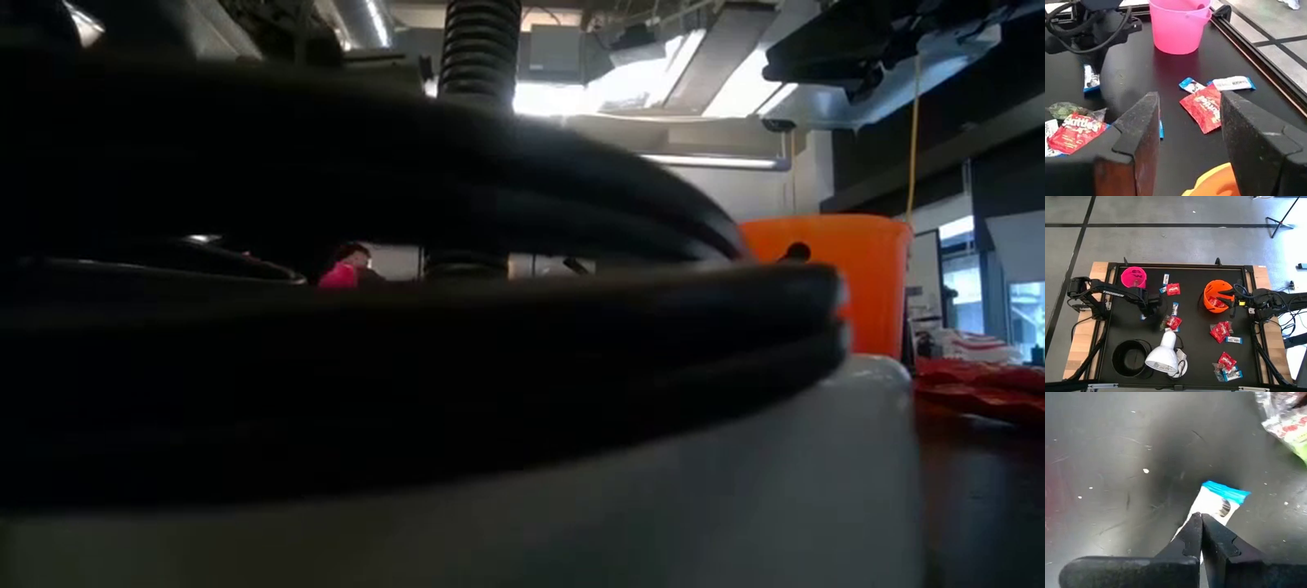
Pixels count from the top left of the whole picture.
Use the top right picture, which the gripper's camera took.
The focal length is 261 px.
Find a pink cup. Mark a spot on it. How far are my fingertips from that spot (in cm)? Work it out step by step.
Where the fingertips would meet: at (1189, 105), depth: about 10.9 cm
Pink cup: at (1179, 17), depth: about 54.2 cm
Forward = object depth - fingertip depth = 54.2 - 10.9 = 43.3 cm
Right of the fingertips: about 2.1 cm
Down from the fingertips: about -10.9 cm
Total distance = sqrt(forward^2 + right^2 + down^2) = sqrt(43.3^2 + 2.1^2 + (-10.9)^2) = 44.7 cm
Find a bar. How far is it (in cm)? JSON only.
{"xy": [1091, 78], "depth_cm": 51.2}
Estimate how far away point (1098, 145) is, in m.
0.064
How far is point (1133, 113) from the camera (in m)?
0.084
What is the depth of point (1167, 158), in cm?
38.5
